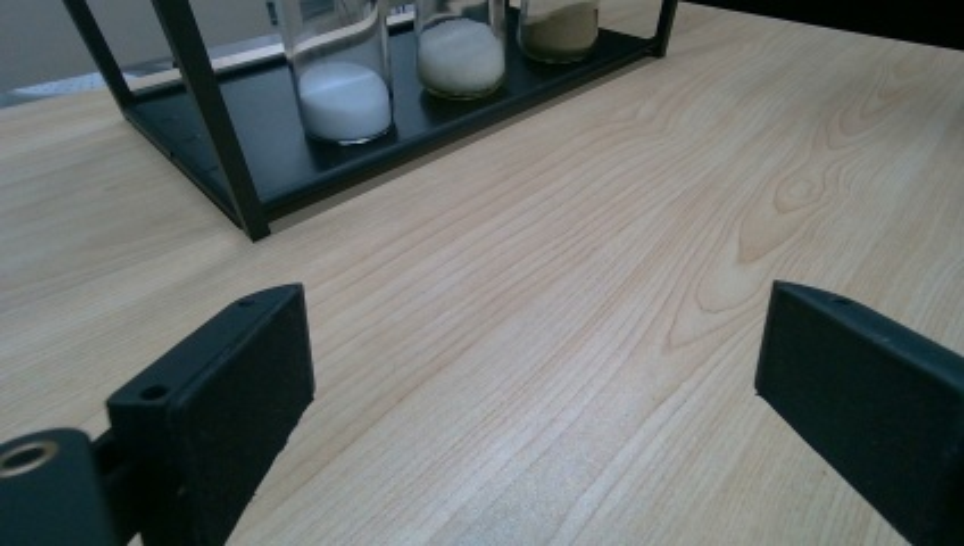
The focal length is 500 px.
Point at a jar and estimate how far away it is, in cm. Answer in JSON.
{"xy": [333, 30], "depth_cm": 25.2}
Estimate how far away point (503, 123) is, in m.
0.34
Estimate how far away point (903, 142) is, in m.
0.33
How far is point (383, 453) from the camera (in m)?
0.16
